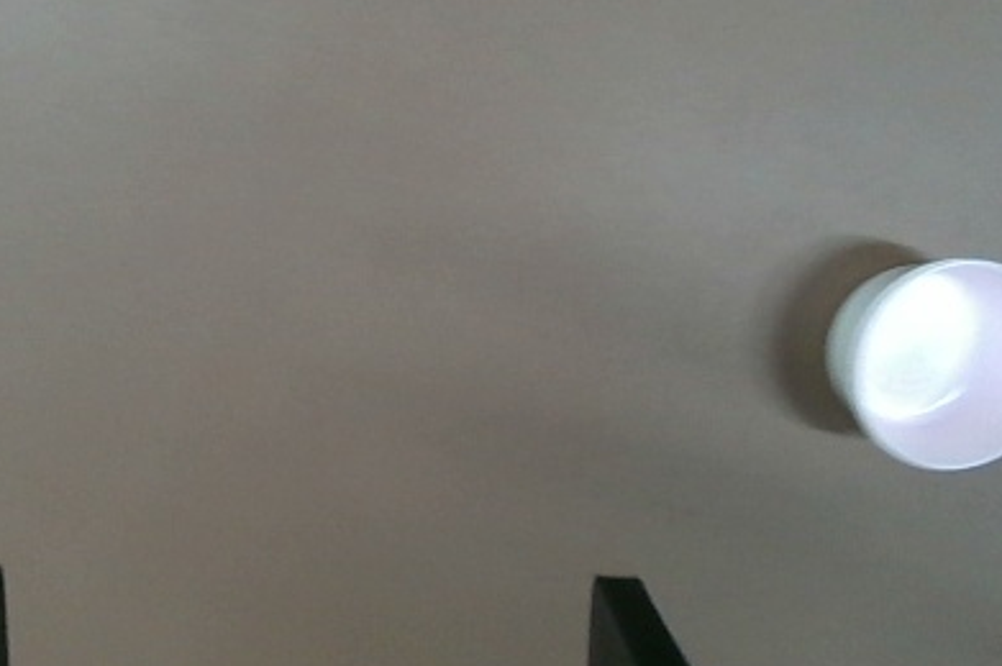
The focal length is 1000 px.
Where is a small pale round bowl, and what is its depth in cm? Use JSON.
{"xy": [949, 354], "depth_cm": 57.8}
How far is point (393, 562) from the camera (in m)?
0.597
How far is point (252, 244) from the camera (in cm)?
56.4
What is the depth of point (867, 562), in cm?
61.5
